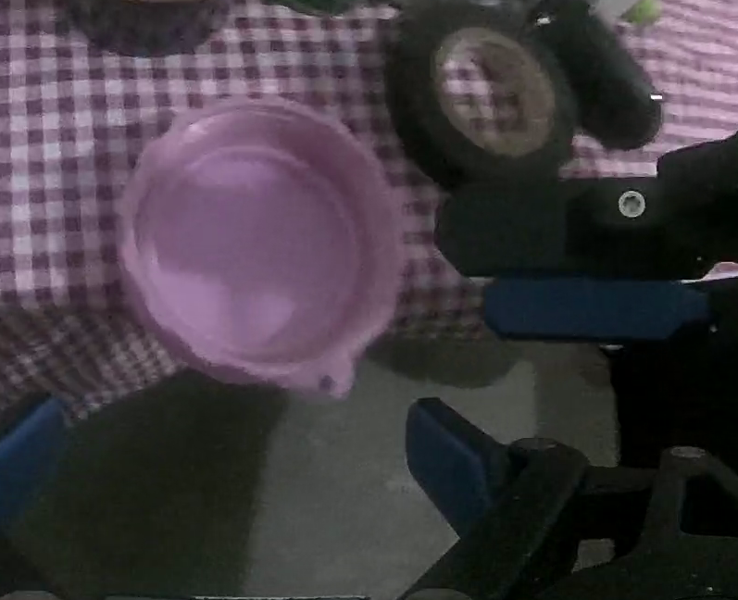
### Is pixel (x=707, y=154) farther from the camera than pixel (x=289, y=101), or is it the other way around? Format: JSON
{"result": "pixel (x=289, y=101)"}

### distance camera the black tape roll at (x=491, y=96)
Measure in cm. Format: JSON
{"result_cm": 20.3}

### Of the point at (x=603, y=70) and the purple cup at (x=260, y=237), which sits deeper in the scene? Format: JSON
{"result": "point at (x=603, y=70)"}

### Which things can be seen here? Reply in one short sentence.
There is a round pink-purple dish, a black tape roll, a dark rounded object, a checked cloth and black gripper parts with blue pads.

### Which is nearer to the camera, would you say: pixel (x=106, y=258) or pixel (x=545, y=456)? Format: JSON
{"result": "pixel (x=545, y=456)"}

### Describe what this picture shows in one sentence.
A camera looks down at a shallow pink-purple dish at the edge of a checked cloth, with a black roll of tape nearby and black and blue gripper parts around the edges.

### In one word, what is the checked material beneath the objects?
Cloth

